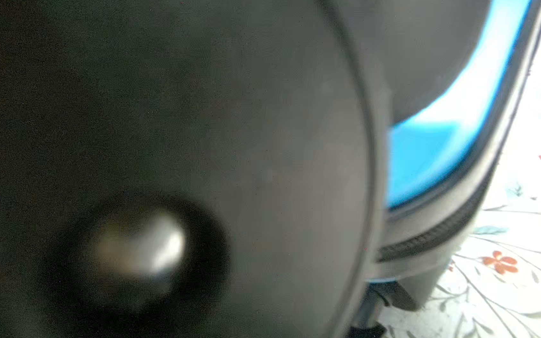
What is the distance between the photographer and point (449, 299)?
0.514 feet

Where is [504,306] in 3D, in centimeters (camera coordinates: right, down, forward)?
(14.0, 7.8, 14.6)

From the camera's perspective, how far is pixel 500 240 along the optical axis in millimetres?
168

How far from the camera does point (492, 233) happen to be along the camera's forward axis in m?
0.172

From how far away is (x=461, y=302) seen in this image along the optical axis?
6.06 inches

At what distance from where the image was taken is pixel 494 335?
14.0 cm

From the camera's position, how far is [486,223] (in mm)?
177

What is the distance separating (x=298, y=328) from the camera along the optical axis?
1.99 inches

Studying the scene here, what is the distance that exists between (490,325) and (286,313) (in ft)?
0.550

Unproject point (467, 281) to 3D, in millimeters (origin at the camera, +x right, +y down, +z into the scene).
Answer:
(131, 71, 160)

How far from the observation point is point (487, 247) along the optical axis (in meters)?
0.168

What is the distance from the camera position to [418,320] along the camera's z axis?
155 millimetres

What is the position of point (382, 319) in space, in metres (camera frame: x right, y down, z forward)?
(0.077, 0.099, 0.161)
